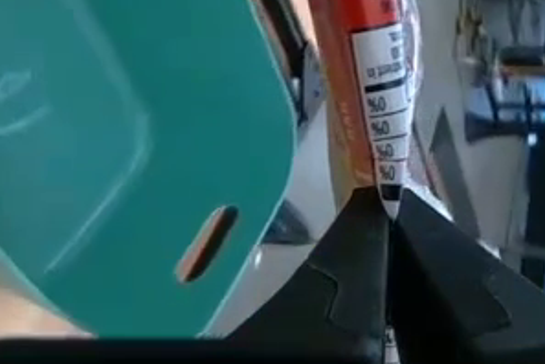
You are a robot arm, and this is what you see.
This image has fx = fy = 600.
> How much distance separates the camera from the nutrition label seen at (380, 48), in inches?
Approximately 3.6 in.
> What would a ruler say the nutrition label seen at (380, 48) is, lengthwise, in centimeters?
Approximately 2.6 cm.
